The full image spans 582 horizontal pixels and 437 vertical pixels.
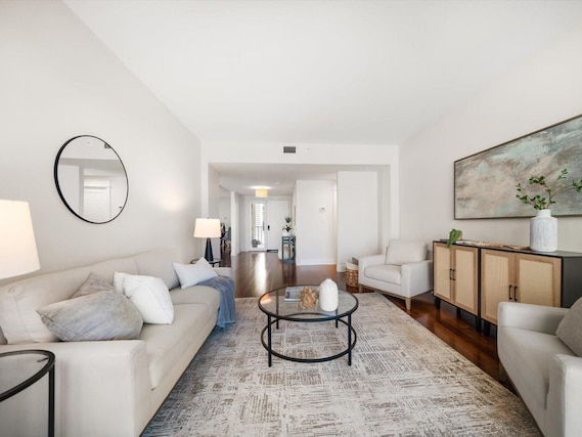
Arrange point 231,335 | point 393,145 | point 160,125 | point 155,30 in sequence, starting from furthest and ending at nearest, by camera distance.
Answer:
1. point 393,145
2. point 160,125
3. point 231,335
4. point 155,30

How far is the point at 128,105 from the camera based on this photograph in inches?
92.9

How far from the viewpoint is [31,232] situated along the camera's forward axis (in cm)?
95

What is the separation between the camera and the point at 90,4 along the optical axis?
164 centimetres

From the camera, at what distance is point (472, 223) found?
107 inches

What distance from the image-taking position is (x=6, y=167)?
1.37 metres

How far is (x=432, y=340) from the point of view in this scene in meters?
2.15

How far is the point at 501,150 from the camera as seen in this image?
2.29 meters

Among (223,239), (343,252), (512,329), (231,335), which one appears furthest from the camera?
(223,239)

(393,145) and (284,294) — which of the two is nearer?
(284,294)

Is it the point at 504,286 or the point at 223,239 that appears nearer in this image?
the point at 504,286

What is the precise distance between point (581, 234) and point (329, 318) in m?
2.06

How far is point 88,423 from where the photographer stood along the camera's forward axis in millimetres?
1075

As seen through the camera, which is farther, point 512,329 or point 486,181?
point 486,181

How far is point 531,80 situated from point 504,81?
0.28 metres

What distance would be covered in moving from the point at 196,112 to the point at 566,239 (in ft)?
13.5

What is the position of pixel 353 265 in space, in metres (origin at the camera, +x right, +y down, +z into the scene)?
(1.17, 0.86, 4.16)

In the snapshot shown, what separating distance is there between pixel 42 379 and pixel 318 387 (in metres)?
1.48

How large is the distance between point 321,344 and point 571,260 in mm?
2013

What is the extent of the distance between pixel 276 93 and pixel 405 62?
53.1 inches

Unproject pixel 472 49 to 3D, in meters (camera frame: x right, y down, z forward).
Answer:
(1.58, -1.46, 1.90)

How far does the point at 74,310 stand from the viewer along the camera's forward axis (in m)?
1.21

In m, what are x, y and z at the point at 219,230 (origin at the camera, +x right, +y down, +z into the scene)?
(-1.13, 0.20, 3.78)
